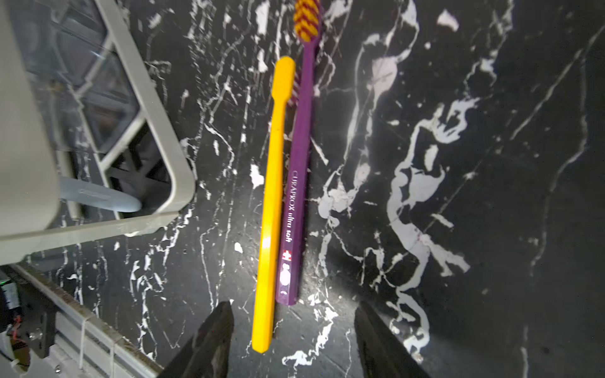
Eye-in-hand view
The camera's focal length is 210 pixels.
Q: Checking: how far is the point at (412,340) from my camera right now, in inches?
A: 4.6 inches
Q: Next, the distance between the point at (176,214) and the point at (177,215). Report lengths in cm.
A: 0.2 centimeters
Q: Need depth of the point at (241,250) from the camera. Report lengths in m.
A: 0.160 meters
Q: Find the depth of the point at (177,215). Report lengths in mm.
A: 184 millimeters
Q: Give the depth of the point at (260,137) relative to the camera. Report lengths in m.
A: 0.150 meters
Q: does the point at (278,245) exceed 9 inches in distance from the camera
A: no
